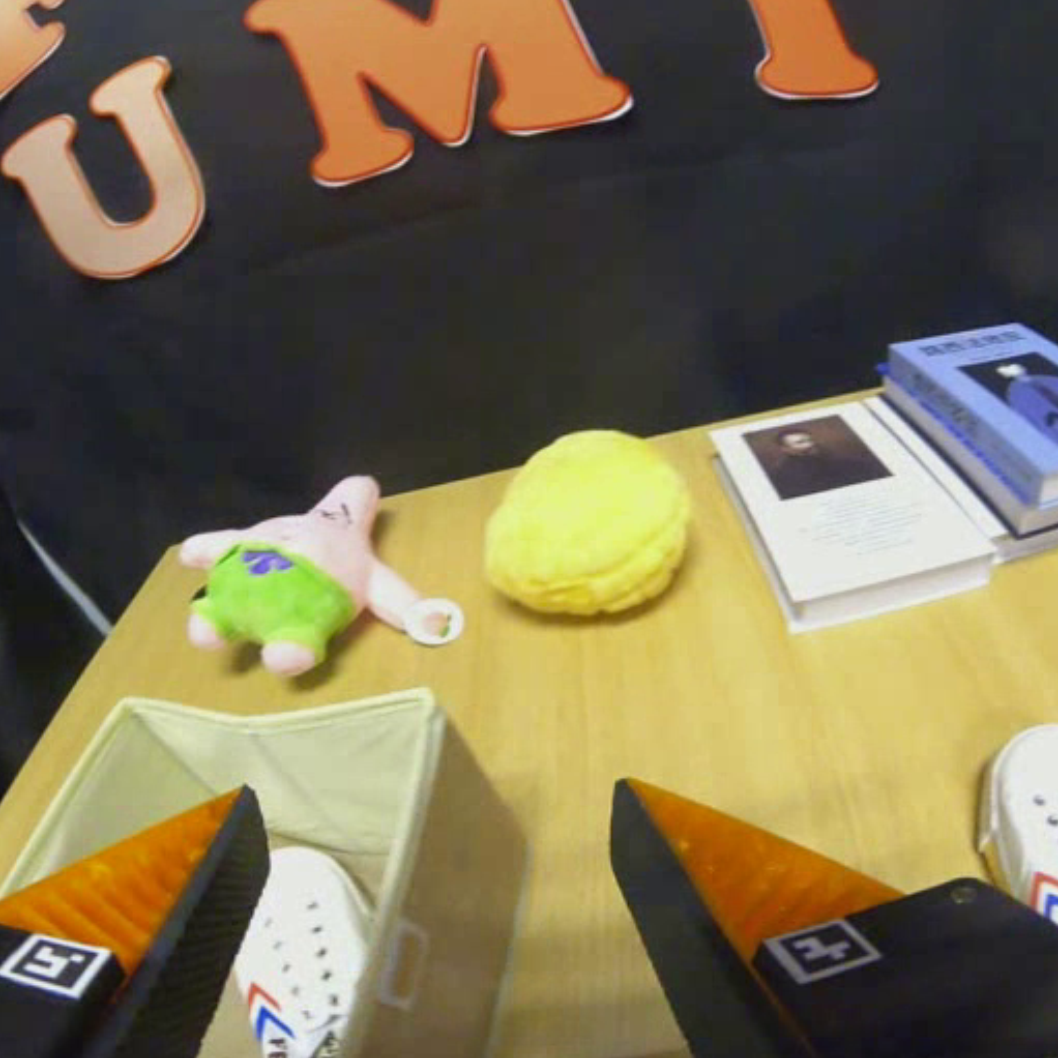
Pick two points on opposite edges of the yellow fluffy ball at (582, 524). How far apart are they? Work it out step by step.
Actual size ≈ 14.7 cm
Opposite edges: (485, 524), (690, 524)
Size in the image = 690 - 485 = 205 px
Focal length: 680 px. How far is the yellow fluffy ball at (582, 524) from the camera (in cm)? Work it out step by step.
Distance = focal length · actual size / size in the image = 680 · 14.7 / 205 = 48.8 cm
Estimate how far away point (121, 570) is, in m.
1.04
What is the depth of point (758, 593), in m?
0.45
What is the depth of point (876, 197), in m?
0.56
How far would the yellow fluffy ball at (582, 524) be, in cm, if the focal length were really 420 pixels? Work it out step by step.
Distance = focal length · actual size / size in the image = 420 · 14.7 / 205 = 30.1 cm
